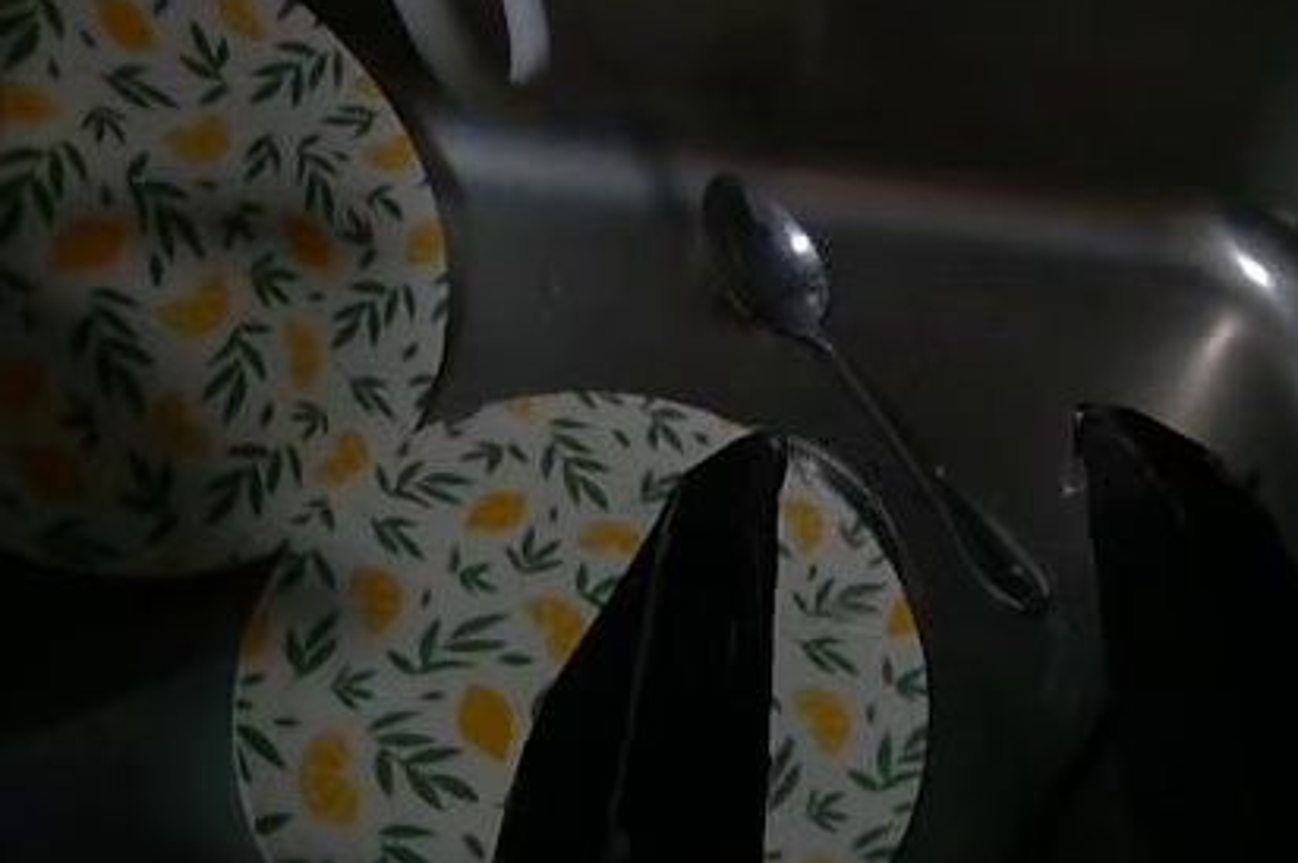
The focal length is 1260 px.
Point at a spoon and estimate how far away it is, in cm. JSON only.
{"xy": [763, 256], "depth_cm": 43.5}
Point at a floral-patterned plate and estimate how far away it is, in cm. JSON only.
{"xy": [133, 247], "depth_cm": 33.1}
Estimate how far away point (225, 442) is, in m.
0.335
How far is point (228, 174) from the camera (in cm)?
35.9
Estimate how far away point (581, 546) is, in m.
0.358
